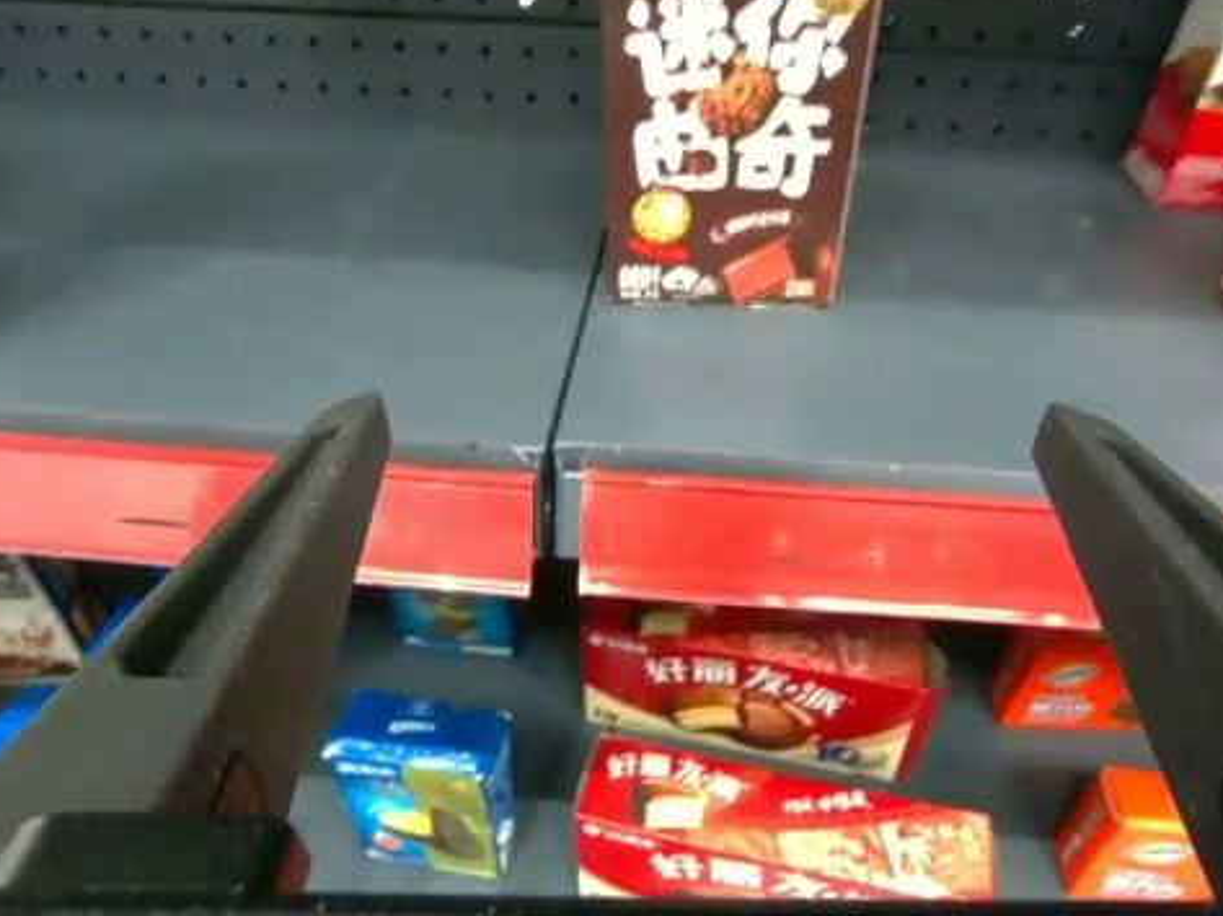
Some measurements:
Input: Which horizontal direction in the frame leads the brown box near [733, 58] to the blue box near [417, 751]?
Output: Left.
Input: quick one: in the image, would the grey shelf board near [244, 267] go down or up to get to the brown box near [733, 58]?
Output: Up.
Input: in this photo, which way does the brown box near [733, 58] have to slide to end up at the grey shelf board near [244, 267]: right or left?
Output: Left.
Input: Is the blue box near [417, 751] wider than 30 cm in width?
Output: No.
Input: quick one: in the image, would the blue box near [417, 751] go down or up to get to the grey shelf board near [244, 267]?
Output: Up.
